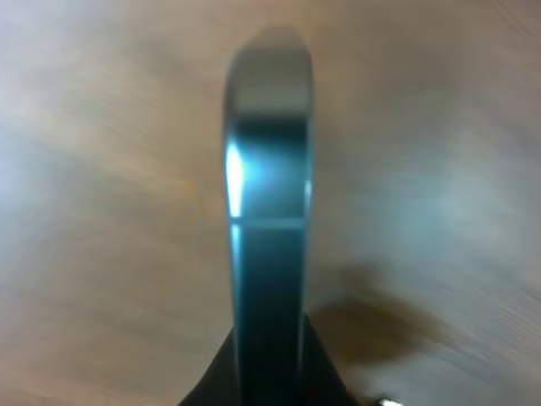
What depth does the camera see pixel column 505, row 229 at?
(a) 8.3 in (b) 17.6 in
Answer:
(a) 8.3 in
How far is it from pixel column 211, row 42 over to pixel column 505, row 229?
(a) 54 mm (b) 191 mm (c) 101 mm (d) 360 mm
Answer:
(b) 191 mm
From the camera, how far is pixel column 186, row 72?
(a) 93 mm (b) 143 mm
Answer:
(b) 143 mm
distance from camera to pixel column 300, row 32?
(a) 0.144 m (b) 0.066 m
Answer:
(a) 0.144 m
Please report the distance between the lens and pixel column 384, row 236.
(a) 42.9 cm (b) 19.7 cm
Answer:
(b) 19.7 cm
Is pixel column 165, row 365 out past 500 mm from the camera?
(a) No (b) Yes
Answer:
(a) No
